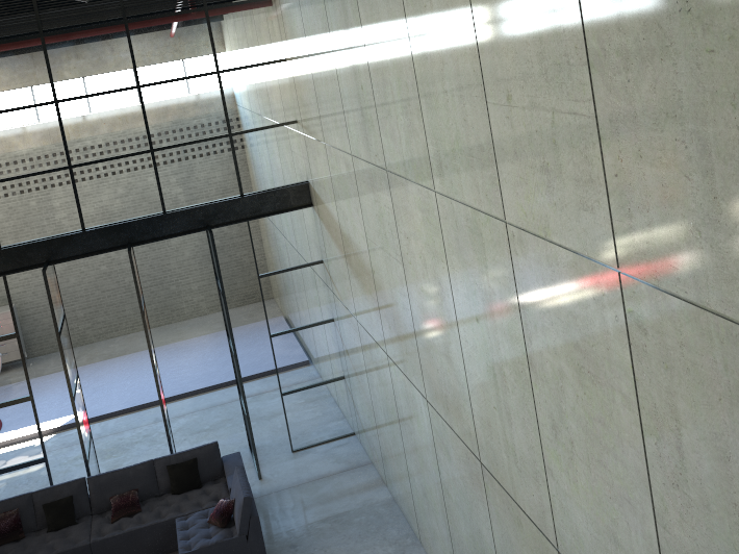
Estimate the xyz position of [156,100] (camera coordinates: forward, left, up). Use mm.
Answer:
(12212, 2894, 2376)

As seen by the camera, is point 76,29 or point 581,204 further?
point 76,29

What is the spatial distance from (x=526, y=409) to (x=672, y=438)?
1956 millimetres

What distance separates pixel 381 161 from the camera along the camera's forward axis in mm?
8611

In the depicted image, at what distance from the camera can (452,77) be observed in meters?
6.14

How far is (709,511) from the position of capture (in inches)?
171

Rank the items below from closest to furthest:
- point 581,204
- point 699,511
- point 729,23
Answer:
point 729,23 → point 699,511 → point 581,204

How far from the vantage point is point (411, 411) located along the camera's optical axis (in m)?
9.91

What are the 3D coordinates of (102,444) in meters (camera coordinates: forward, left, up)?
(15.37, 4.29, -2.63)

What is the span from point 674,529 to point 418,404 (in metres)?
4.88

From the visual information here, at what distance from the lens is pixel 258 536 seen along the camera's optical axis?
11.2 metres

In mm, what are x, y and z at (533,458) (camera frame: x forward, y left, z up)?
(6505, -1118, -1216)

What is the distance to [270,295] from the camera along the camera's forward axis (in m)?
13.3

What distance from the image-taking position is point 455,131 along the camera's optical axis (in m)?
6.35

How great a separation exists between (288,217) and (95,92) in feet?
10.4

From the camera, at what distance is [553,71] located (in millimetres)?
4634

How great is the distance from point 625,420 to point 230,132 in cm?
872

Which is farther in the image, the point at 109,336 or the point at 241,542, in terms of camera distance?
the point at 109,336

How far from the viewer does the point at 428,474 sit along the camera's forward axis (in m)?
9.84

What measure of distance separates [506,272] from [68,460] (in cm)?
1092

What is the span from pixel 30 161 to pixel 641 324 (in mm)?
9654

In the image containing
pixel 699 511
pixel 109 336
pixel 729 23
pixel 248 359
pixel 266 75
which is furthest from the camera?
pixel 109 336

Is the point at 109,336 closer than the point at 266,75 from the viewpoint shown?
No
